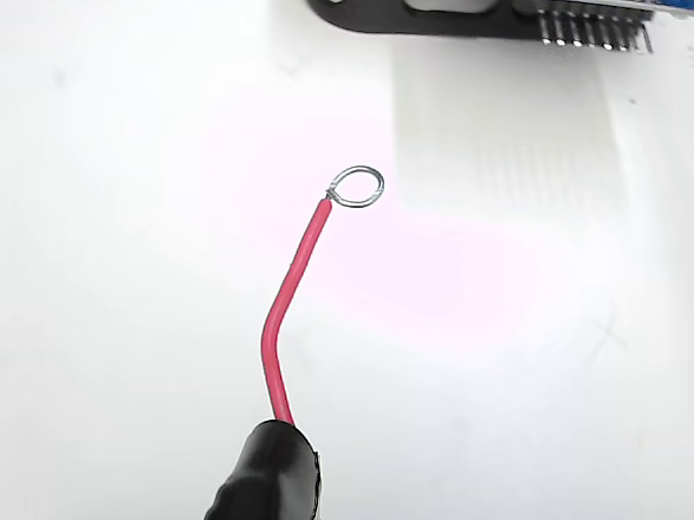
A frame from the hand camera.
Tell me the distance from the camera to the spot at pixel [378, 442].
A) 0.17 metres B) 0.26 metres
B

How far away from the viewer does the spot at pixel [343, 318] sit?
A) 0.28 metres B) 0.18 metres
A

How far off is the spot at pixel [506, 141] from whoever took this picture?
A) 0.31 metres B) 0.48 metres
A

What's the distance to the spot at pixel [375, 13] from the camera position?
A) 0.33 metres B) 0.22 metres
A

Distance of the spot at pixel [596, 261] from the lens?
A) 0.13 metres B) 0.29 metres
B

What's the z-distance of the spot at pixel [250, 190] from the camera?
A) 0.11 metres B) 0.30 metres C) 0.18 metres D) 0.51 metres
B

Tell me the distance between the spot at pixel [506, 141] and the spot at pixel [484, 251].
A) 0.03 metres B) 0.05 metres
B

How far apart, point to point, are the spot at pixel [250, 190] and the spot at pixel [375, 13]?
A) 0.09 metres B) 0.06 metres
A

